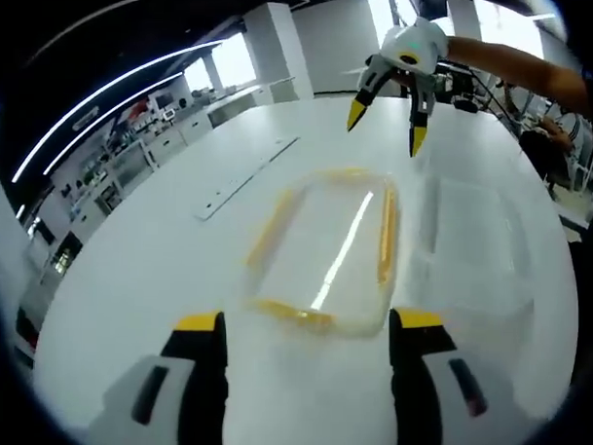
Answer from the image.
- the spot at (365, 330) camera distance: 145 mm
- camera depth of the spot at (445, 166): 242 mm
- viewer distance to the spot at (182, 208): 350 mm
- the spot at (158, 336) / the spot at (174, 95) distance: 5238 mm
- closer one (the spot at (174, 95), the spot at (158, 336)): The spot at (158, 336)
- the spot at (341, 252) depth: 203 mm
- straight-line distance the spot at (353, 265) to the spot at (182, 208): 324 mm
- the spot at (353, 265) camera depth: 189 mm
